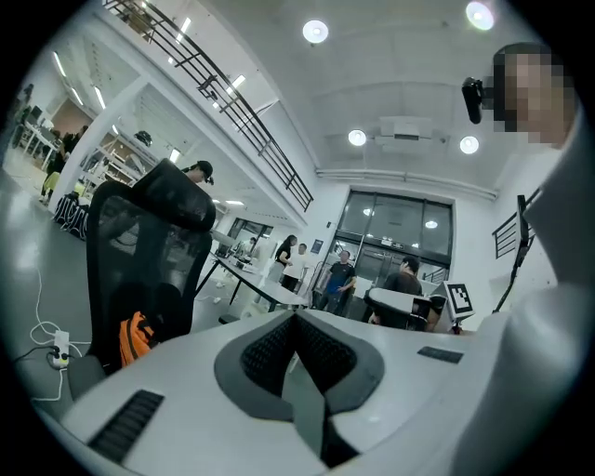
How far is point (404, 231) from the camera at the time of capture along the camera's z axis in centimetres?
370.9

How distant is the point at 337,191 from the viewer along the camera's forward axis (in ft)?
16.248

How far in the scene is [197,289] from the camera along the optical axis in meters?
1.544

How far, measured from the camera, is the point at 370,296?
213 millimetres

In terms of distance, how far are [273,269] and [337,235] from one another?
266.5 centimetres

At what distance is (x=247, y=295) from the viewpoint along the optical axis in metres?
2.971

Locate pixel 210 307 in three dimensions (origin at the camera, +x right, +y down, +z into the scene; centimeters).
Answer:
(-126.5, 101.0, 173.5)

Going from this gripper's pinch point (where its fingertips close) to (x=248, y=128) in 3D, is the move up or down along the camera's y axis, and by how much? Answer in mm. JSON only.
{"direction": "up", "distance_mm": 2559}

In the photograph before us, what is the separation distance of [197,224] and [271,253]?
13.468 feet

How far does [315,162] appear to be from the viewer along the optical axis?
4.915m

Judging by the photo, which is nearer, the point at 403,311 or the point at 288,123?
the point at 403,311

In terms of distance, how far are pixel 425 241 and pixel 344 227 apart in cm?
258.1

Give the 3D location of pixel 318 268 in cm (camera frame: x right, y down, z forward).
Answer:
(62.7, 92.2, 419.0)

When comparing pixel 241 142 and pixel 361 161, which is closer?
pixel 241 142

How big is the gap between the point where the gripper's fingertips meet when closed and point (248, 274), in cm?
164.9

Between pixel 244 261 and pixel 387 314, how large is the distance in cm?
182.3

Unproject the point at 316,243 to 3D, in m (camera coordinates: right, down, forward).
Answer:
(0.608, 0.169, 4.519)

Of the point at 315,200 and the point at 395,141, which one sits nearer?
the point at 395,141

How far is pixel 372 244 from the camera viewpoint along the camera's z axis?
3924mm

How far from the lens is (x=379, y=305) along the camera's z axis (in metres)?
0.196

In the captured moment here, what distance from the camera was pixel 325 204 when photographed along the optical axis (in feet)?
16.145

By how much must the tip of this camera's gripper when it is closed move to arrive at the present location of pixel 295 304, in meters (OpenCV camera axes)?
(-0.032, 0.562, 1.117)

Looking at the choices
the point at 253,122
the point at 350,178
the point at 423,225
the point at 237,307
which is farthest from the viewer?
the point at 350,178

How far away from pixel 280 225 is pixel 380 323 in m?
5.353

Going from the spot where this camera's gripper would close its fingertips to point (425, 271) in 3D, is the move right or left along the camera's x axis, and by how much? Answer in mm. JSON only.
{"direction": "right", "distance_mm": 3494}

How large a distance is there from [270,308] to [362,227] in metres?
4.090

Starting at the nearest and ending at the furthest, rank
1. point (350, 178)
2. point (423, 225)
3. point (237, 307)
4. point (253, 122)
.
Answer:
point (237, 307), point (253, 122), point (423, 225), point (350, 178)
